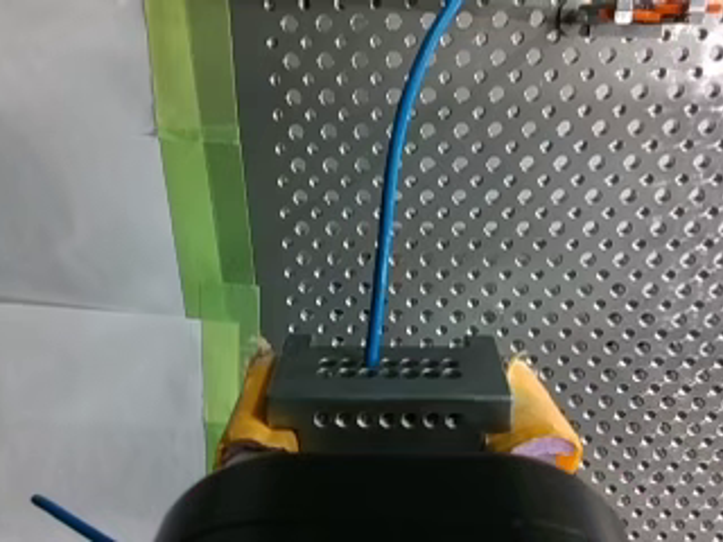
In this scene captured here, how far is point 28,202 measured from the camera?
45.0 centimetres

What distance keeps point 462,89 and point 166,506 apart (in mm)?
377

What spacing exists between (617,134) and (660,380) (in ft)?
0.549

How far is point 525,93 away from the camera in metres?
0.396

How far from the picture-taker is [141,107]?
1.380 feet

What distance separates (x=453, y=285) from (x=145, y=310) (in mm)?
208

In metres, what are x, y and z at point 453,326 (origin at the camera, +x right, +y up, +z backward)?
(0.061, -0.037, -0.448)

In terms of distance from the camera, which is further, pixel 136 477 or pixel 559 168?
pixel 136 477

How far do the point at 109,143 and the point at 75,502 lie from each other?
0.292 metres

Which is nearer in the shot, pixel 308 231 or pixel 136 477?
pixel 308 231

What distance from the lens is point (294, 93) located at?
40.9 centimetres

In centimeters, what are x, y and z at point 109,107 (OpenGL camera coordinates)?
(-15.3, 9.9, -42.3)

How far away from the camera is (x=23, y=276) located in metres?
0.470

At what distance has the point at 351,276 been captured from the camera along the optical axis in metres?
0.444

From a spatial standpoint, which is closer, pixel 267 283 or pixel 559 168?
pixel 559 168

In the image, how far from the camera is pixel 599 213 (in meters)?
0.414

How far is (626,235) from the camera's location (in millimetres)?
417
